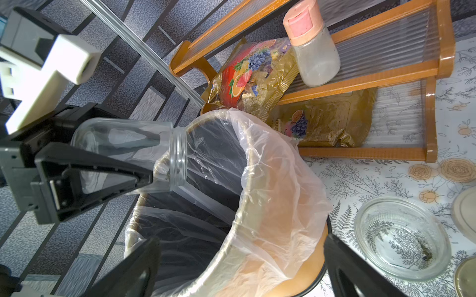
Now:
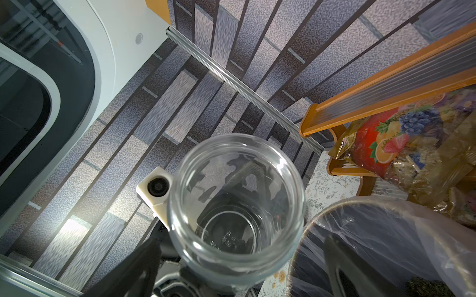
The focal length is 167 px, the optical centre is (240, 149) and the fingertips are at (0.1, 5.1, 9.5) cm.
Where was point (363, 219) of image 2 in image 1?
[212, 138]
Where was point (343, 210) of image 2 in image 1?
[194, 131]
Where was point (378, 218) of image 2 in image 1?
[222, 135]
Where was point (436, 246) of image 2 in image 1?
[239, 128]
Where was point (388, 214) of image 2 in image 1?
[222, 123]
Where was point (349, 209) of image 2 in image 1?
[199, 129]
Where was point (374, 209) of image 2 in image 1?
[215, 123]
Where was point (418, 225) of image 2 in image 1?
[233, 118]
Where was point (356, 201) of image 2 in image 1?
[203, 119]
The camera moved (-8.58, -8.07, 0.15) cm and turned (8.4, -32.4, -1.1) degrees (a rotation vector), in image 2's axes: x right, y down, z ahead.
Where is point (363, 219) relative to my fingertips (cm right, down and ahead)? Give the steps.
Match in image 1: (212, 138)
Lens distortion: small, but non-square pixels can throw off triangulation
Depth: about 26.9 cm
Right of the camera: about 19.9 cm
Down from the camera: about 10.5 cm
Offset = (right, down, depth) - fingertips = (19.9, 10.5, 26.9) - (0.1, 5.1, 9.5) = (19.8, 5.4, 17.4) cm
Is that point where the fingertips would close? no
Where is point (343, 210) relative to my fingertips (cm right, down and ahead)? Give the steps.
Match in image 1: (194, 131)
Lens distortion: small, but non-square pixels can throw off triangulation
Depth: about 28.2 cm
Right of the camera: about 17.5 cm
Down from the camera: about 9.5 cm
Offset = (right, down, depth) - fingertips = (17.5, 9.5, 28.2) - (0.1, 5.1, 9.5) = (17.4, 4.4, 18.7) cm
Is that point where the fingertips would close? no
